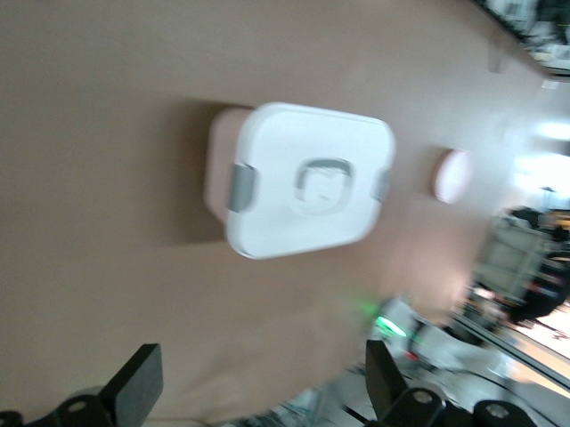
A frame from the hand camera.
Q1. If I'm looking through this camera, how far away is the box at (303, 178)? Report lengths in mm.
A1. 538 mm.

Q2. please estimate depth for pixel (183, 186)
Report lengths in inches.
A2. 23.1 in.

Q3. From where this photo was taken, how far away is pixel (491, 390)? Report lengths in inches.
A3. 34.3 in.

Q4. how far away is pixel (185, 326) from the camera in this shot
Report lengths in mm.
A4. 701 mm.

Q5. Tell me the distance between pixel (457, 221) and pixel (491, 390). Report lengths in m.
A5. 0.644 m.

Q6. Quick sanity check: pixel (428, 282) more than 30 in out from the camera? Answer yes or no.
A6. Yes.

